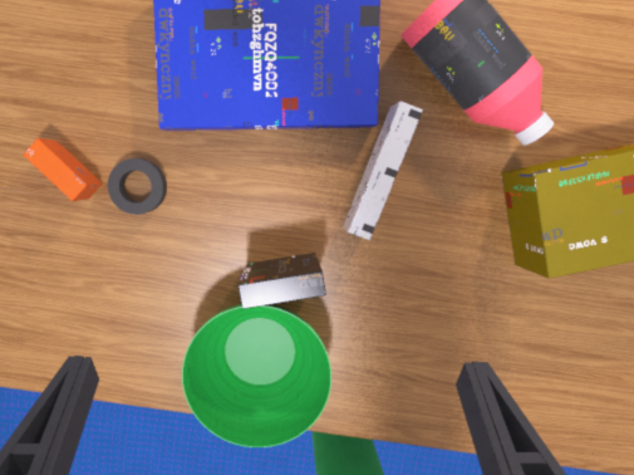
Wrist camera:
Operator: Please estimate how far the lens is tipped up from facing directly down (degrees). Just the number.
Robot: 8
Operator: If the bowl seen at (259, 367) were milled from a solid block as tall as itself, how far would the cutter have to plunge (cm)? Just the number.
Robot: 6.9
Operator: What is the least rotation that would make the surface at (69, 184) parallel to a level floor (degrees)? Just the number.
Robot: 0
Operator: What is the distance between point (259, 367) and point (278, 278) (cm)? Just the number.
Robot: 15.2
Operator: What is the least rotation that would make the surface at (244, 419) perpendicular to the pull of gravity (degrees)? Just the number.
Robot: 66
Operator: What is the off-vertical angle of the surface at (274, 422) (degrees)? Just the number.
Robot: 21
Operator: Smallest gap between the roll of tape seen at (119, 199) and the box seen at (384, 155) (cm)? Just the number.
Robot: 18.2
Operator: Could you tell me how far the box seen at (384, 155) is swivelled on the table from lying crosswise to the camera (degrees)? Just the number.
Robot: 69
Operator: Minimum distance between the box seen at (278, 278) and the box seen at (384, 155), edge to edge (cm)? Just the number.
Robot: 3.7
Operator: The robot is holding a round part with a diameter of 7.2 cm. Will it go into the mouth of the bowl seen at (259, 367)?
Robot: yes
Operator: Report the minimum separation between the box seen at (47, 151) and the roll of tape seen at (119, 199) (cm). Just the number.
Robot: 1.1
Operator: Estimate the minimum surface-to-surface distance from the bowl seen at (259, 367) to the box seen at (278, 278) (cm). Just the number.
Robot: 0.5
